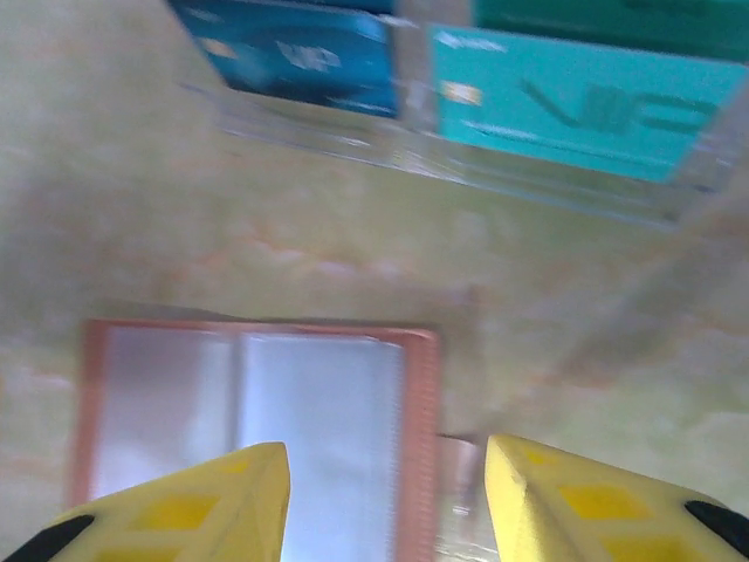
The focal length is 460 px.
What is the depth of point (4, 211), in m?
0.243
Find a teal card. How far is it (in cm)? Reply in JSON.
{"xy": [585, 98], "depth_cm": 13.9}
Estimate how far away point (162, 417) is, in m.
0.208
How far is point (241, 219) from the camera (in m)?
0.207
